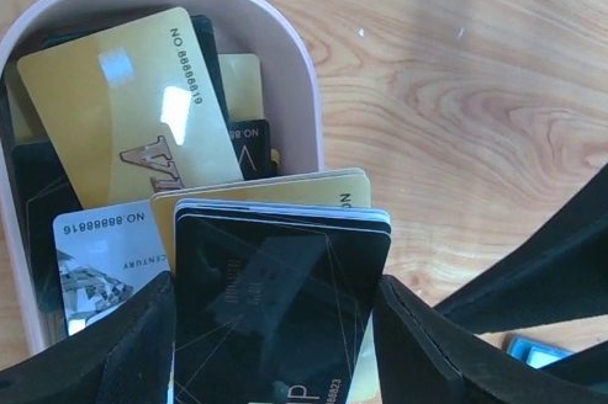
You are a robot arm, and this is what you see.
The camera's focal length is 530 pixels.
Would sliding the gold card seen at (120, 88) leftward in the image start closing the horizontal gap to the black VIP card seen at (280, 269)? Return JSON.
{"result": "no"}

From the camera's perspective, is 'to the left of the black VIP card seen at (280, 269)' a wrong description of where the gold card seen at (120, 88) is? Return JSON.
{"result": "no"}

